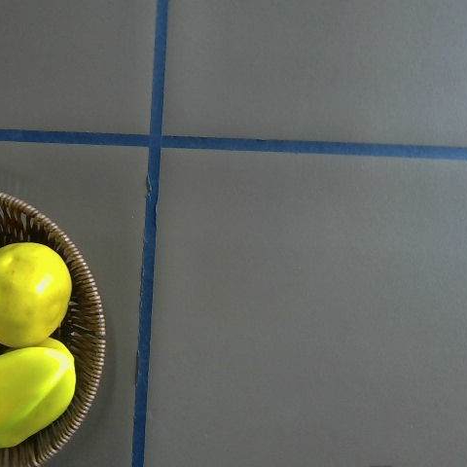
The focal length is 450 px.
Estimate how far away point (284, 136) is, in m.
0.369
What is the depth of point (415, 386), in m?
0.361
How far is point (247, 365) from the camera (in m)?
0.371
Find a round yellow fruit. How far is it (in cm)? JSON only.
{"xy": [22, 279], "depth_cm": 30.3}
